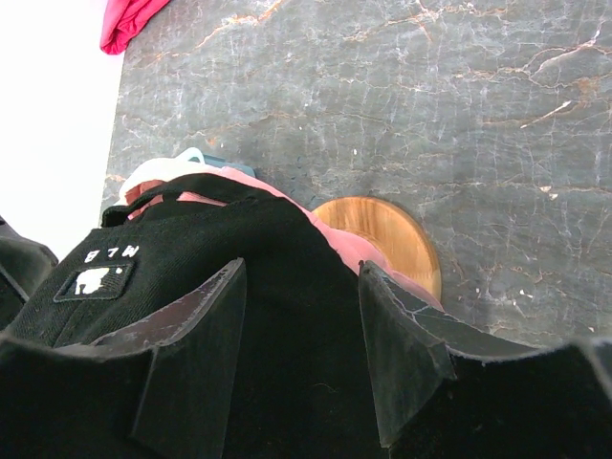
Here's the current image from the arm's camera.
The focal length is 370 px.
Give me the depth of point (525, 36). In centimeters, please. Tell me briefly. Around 27.4 centimetres.
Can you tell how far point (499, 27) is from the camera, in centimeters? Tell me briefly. It's about 28.3 centimetres away.
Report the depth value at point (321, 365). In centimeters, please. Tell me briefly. That's 14.9 centimetres.
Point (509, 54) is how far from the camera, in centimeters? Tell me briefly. Approximately 28.0 centimetres.
